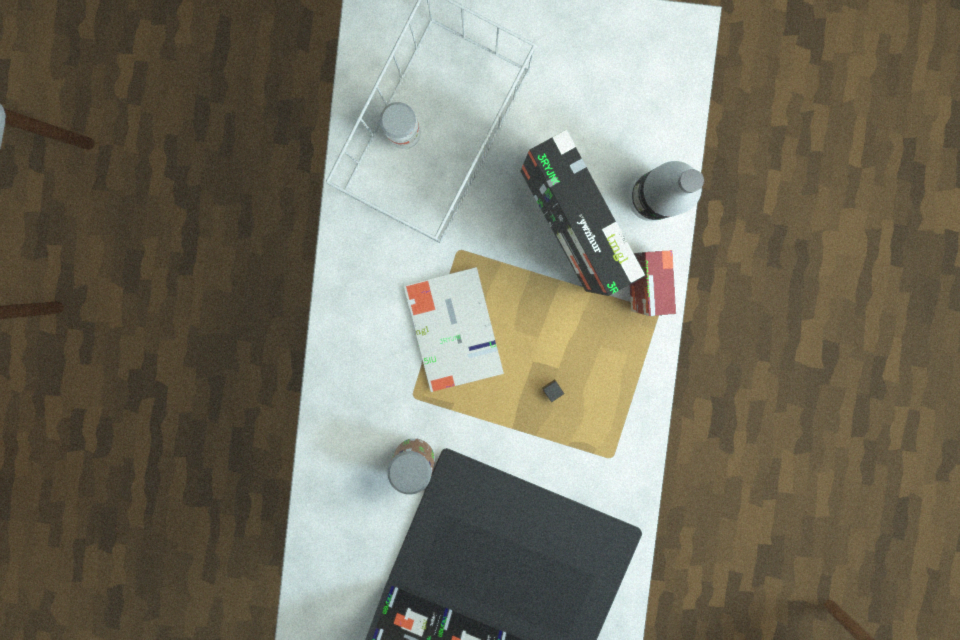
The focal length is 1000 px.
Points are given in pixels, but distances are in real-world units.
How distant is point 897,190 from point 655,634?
1163mm

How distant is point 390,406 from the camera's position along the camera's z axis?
160.8 cm

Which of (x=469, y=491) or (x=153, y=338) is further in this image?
(x=153, y=338)

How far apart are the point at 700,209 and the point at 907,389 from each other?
63.4 centimetres

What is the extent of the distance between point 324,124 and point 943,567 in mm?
1756

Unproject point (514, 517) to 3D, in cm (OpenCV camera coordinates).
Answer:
(5.6, 31.8, 160.6)

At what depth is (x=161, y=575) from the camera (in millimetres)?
2314

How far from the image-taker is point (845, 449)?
2302mm

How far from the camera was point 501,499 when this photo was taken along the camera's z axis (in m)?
1.604

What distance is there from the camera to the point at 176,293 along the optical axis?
2281 mm

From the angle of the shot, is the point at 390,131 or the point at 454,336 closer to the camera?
the point at 390,131

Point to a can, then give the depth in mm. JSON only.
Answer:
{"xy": [411, 466], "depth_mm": 1490}

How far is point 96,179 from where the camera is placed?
2.268 meters

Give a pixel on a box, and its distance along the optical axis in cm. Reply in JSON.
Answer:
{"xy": [579, 216], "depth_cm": 131.1}

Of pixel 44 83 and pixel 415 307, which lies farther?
pixel 44 83

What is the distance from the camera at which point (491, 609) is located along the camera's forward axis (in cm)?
161.3

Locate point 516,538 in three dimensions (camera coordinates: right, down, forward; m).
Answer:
(0.059, 0.352, 1.607)

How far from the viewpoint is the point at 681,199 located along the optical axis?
1365 mm

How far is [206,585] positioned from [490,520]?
100.7 cm
